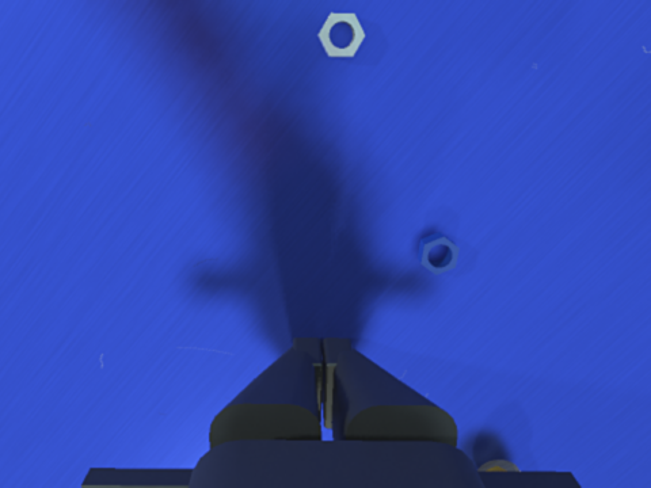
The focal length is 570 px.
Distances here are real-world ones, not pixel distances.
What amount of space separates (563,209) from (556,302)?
28 mm

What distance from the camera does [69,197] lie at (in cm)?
15.0

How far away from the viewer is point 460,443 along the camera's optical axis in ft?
0.594

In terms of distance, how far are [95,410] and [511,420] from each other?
0.418ft

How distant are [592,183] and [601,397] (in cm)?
6.8

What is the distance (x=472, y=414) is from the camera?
178mm

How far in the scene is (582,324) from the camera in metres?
0.171

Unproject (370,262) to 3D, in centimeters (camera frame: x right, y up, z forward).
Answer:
(1.3, -0.5, 16.1)

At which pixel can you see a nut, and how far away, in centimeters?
(442,263), 15.9 centimeters

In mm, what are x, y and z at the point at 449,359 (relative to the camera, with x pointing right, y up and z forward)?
(37, -35, 172)

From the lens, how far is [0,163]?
14.6 centimetres

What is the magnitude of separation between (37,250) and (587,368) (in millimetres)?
163

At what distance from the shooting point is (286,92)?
5.72 inches

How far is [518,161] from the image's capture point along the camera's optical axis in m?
0.155

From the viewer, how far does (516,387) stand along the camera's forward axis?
0.176 metres
